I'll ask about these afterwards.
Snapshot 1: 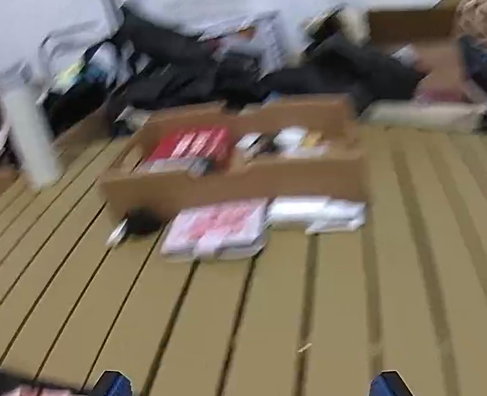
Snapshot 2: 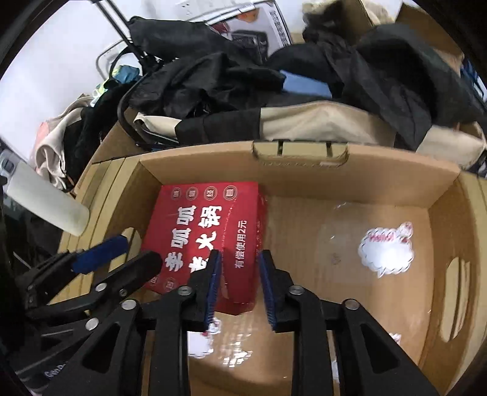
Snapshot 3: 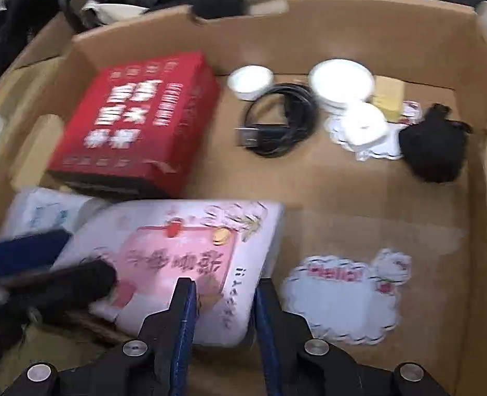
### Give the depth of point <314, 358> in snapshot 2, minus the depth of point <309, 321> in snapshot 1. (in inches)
-10.8 in

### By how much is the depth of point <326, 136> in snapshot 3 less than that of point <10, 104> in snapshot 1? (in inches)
14.2 in

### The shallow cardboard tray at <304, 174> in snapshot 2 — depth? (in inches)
approx. 5.2 in

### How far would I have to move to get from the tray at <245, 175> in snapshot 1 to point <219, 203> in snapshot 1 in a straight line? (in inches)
approx. 1.8 in

